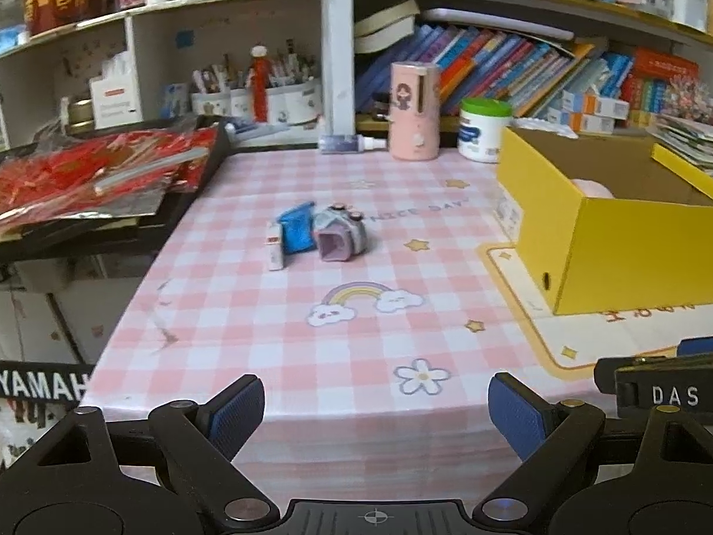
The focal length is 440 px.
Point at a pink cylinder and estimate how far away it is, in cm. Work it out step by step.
Pixel: (415, 110)
Edges: (389, 111), (440, 112)
Size in the image = √((440 − 389)² + (112 − 111)²) = 51 px
Real size ≈ 8.6 cm
Distance from the camera = focal length × real size / size in the image = 440 × 8.6 / 51 = 74.2 cm
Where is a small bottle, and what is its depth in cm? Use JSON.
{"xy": [350, 142], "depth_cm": 76.0}
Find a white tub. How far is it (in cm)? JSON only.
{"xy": [486, 131], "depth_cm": 71.5}
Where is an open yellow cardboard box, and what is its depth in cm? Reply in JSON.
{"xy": [642, 257], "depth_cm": 35.9}
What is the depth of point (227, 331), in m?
0.368
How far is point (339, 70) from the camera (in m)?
0.727
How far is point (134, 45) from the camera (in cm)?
70.3
